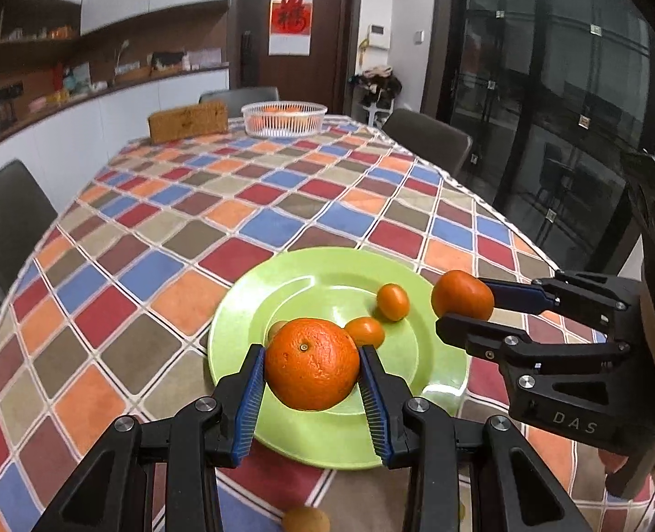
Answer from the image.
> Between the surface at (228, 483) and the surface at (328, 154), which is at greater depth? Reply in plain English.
The more distant is the surface at (328, 154).
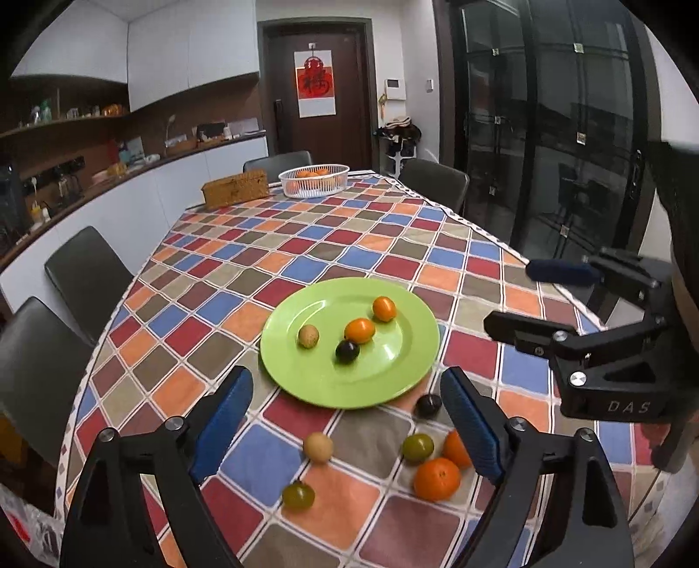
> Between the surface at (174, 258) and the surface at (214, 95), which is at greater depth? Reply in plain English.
The more distant is the surface at (214, 95).
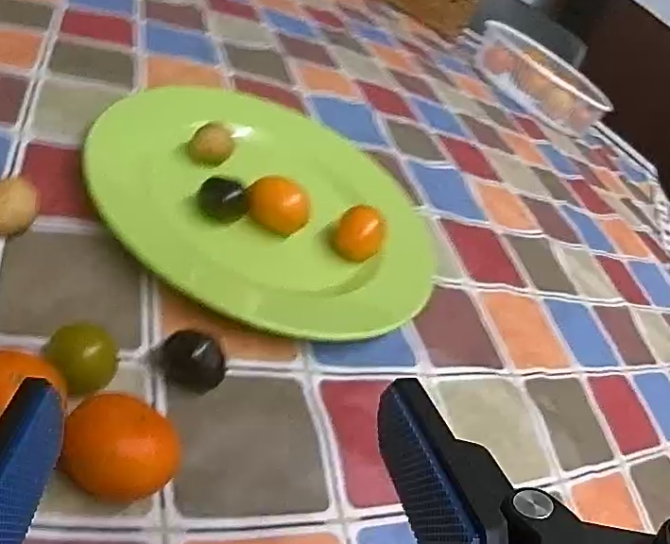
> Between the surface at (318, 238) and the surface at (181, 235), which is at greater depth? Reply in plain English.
The more distant is the surface at (318, 238).
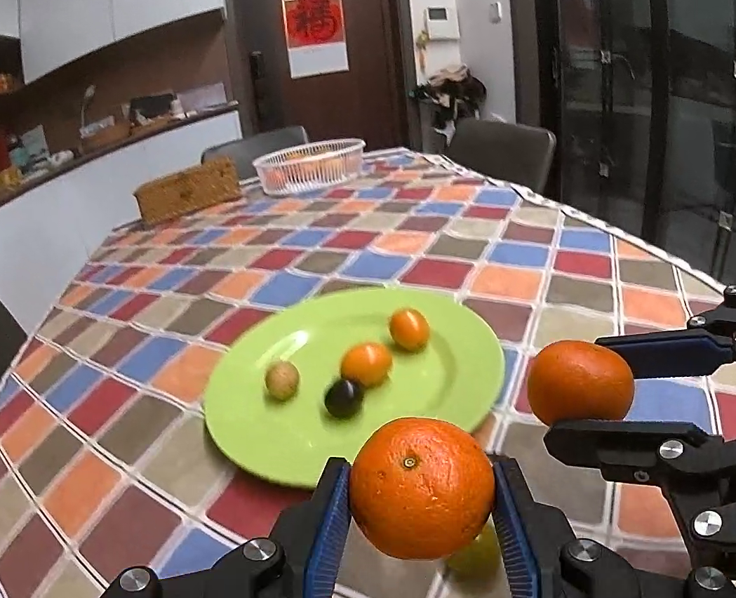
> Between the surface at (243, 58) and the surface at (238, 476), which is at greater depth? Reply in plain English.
The more distant is the surface at (243, 58).
